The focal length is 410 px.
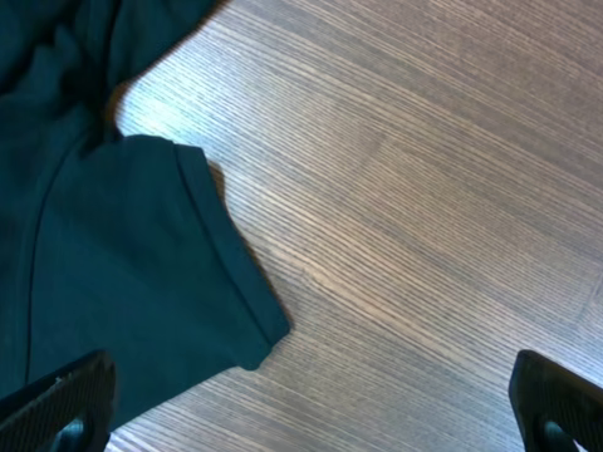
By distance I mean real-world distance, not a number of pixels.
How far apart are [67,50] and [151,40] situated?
0.146ft

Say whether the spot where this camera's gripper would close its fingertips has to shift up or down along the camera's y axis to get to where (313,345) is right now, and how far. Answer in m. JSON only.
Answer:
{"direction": "down", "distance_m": 0.036}

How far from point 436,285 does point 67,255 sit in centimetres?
20.7

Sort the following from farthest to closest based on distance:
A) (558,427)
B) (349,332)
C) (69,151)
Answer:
(349,332) → (69,151) → (558,427)

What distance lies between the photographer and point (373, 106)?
246 millimetres

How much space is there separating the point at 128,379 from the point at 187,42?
0.644ft

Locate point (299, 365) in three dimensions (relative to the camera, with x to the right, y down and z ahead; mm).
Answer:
(-1, 81, 236)

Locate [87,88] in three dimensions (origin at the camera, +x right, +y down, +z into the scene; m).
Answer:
(-0.112, -0.072, 0.216)

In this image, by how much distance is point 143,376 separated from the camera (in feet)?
0.747

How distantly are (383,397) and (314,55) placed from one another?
8.19 inches

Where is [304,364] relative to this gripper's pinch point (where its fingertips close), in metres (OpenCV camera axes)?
(-0.001, 0.046, 0.141)

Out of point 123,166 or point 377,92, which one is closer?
point 123,166

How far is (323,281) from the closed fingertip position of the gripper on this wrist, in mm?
144

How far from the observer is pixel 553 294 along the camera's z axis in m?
0.246

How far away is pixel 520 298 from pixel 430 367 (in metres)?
0.071

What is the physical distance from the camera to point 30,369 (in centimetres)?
22.5

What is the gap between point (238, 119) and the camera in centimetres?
24.2

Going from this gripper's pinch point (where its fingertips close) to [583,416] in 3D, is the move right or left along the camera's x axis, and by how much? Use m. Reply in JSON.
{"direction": "right", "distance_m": 0.047}

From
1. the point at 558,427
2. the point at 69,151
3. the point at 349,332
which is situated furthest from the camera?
the point at 349,332

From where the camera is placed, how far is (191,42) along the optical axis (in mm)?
243

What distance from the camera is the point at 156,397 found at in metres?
0.228

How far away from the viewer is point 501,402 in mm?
240

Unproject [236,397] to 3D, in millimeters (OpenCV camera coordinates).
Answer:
(-37, 98, 233)

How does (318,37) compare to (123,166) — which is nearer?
(123,166)

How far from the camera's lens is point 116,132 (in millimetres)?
235

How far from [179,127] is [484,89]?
0.618ft

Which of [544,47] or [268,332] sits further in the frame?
[544,47]
